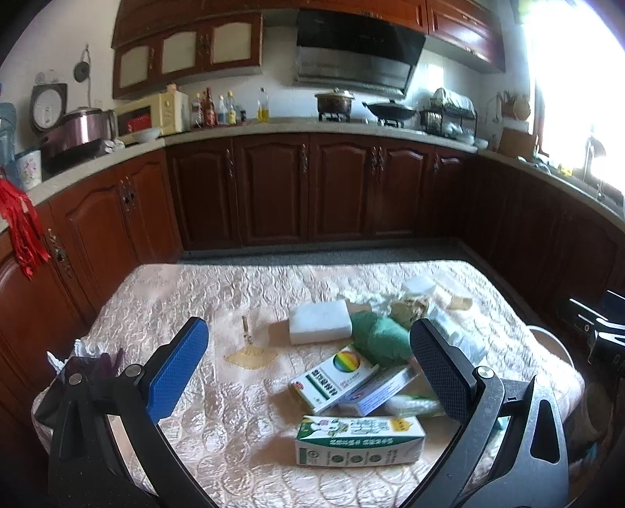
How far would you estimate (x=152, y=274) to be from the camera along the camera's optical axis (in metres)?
0.440

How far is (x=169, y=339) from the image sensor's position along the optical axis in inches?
12.30

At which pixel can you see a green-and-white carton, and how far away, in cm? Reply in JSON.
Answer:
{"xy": [359, 440], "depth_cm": 16.4}

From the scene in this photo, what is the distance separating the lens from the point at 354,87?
4.763 feet

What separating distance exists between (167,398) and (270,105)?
1.774 metres

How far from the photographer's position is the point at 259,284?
0.437 metres

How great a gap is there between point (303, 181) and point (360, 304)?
104.4 centimetres

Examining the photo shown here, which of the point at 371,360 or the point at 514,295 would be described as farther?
the point at 514,295

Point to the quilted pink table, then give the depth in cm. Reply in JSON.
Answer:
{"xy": [218, 297], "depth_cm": 40.4}

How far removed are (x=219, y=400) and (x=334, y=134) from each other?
1.251 metres

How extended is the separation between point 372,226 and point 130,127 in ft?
5.496

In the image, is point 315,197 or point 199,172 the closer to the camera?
point 199,172

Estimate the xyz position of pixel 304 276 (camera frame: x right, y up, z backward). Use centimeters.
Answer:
(-0.9, -4.0, -46.4)

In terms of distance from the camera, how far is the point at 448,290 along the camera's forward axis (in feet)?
1.389

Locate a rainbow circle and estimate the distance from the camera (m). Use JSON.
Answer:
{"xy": [336, 375], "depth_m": 0.258}

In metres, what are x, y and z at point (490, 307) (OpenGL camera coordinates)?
(0.360, -0.103, -0.373)

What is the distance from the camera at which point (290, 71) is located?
1342mm

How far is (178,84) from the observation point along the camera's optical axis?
3.832 feet

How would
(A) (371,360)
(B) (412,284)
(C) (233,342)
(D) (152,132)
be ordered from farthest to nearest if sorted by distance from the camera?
(D) (152,132), (B) (412,284), (C) (233,342), (A) (371,360)

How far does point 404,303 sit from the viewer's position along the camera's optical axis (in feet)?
1.078

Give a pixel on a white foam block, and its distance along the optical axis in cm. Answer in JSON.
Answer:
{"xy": [320, 322], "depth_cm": 32.7}
